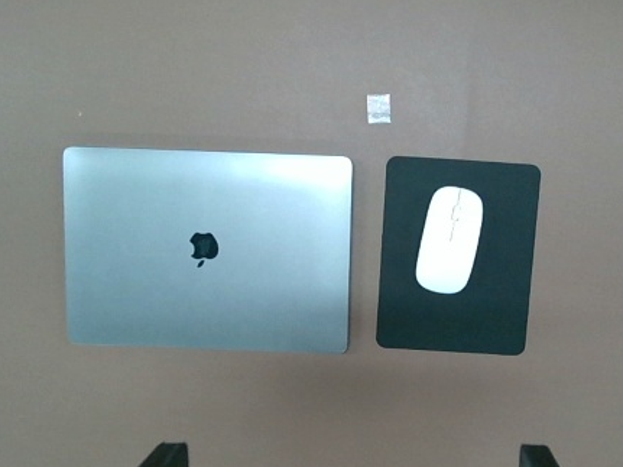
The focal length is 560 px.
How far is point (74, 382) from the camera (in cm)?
62.2
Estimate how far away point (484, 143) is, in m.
0.591
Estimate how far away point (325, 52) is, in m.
0.580
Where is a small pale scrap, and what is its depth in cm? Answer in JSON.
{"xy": [377, 103], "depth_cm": 58.6}
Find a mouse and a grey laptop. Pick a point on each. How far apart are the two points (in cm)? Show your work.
Mouse: pixel (451, 232), depth ≈ 60.1 cm
Grey laptop: pixel (198, 247), depth ≈ 59.5 cm
Difference across the image ≈ 27.0 cm
Depth difference = 60.1 - 59.5 = 0.6 cm
Total distance = √(difference across the image² + depth difference²) = √(27.0² + 0.6²) = 27.0 cm
